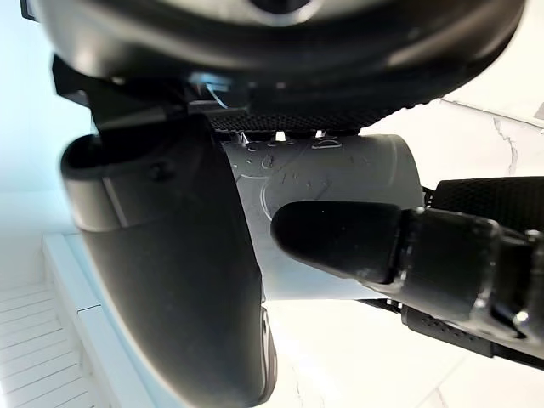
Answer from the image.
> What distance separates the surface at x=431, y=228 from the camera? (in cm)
It's roughly 6.9 cm from the lens.
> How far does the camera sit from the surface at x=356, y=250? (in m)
Close to 0.076 m.
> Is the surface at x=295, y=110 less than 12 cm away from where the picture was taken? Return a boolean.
true
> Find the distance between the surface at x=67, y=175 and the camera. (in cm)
The camera is 4.4 cm from the surface at x=67, y=175.
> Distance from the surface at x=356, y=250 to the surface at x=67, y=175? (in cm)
7.0 cm
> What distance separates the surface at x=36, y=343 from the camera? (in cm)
Roughly 162.7 cm.
